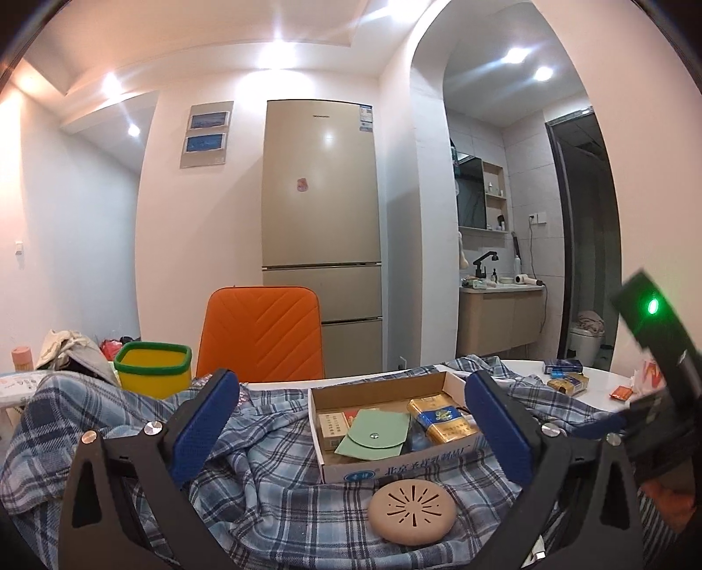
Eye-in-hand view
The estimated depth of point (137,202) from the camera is 129.1 centimeters.
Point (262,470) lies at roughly 23.6 centimeters from the camera.
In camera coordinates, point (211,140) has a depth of 138.0 centimeters.
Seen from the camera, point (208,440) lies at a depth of 7.4 centimeters.
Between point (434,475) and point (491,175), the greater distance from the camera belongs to point (491,175).
